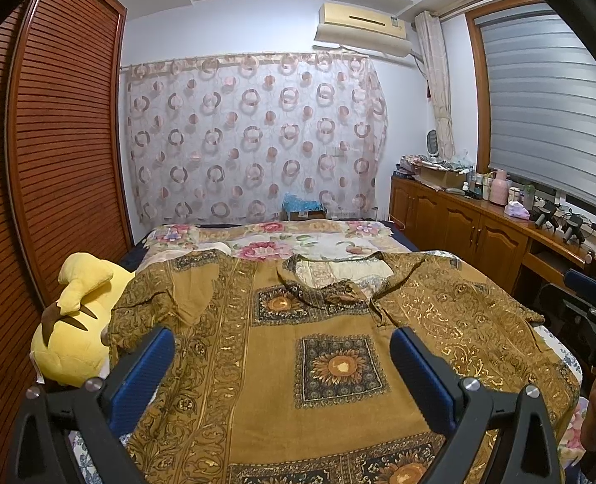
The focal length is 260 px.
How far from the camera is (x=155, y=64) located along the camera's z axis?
155.6cm

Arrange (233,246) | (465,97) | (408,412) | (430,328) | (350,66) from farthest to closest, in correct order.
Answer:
(350,66), (465,97), (233,246), (430,328), (408,412)

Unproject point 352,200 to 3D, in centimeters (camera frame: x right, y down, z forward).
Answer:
(49.4, -38.1, 227.7)

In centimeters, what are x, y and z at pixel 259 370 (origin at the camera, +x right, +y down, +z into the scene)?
(-4.1, 13.9, 25.2)

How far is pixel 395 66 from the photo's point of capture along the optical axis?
1906 millimetres

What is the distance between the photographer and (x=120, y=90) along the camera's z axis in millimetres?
1555

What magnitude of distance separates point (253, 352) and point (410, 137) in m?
2.51

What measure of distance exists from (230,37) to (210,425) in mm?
2439

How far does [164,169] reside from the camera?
1922mm

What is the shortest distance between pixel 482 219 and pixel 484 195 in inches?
15.69

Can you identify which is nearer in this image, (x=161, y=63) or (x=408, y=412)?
(x=408, y=412)

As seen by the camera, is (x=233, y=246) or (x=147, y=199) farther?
(x=147, y=199)

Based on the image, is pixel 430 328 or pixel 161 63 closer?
pixel 430 328

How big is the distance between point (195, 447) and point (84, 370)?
1.295 feet

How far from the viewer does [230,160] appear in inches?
79.32

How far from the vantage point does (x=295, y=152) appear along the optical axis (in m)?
2.09

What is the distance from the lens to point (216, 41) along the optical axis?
1603 millimetres

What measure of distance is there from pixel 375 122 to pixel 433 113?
23.39 inches

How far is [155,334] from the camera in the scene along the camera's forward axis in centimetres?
8.9

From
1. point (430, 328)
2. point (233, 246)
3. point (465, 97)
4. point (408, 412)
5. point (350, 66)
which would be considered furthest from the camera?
point (350, 66)

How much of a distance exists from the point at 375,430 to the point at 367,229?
1435mm

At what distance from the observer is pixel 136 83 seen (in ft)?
5.17

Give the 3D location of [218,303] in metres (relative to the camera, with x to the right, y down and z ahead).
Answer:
(-0.112, 0.086, 0.343)
